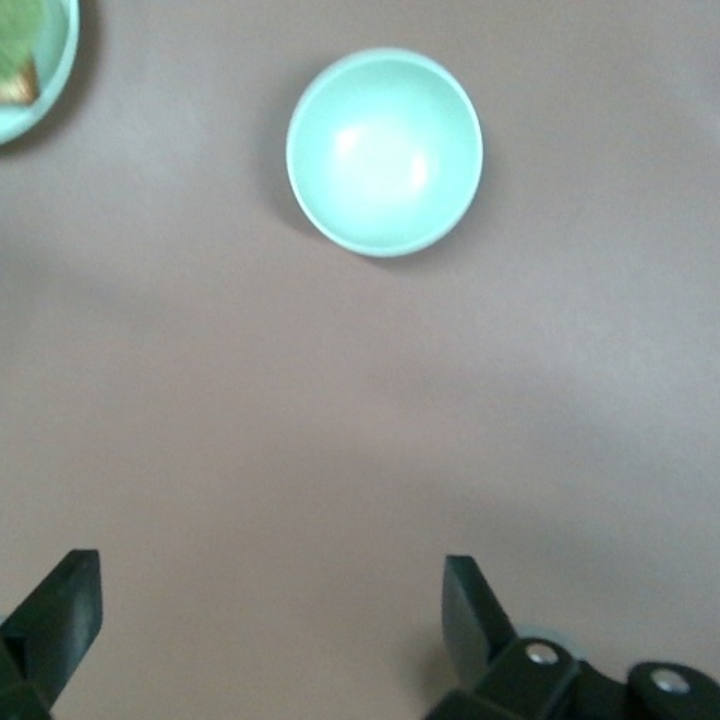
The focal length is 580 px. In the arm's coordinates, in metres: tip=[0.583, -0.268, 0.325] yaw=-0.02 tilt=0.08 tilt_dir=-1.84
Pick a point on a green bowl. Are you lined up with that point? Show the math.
Green bowl: at (386, 153)
Where the gripper would land: (304, 375)
Gap right in the image ≈ 0.066 m
Gap up in the image ≈ 0.174 m
Image right, in the arm's axes = (cos(yaw), sin(yaw)) = (cos(-0.02), sin(-0.02)) = (1.000, -0.020)
Image up, in the arm's axes = (-sin(yaw), cos(yaw)) = (0.020, 1.000)
Move = gap right × image right + gap up × image up = 0.066 × (1.000, -0.020) + 0.174 × (0.020, 1.000) = (0.069, 0.173) m
Target = tip + move = (0.583, -0.268) + (0.069, 0.173) = (0.652, -0.095) m
Distance to move = √(0.069² + 0.173²) = 0.186 m
Lined up (within 0.02 m)? 0.186 ≥ 0.02, so no
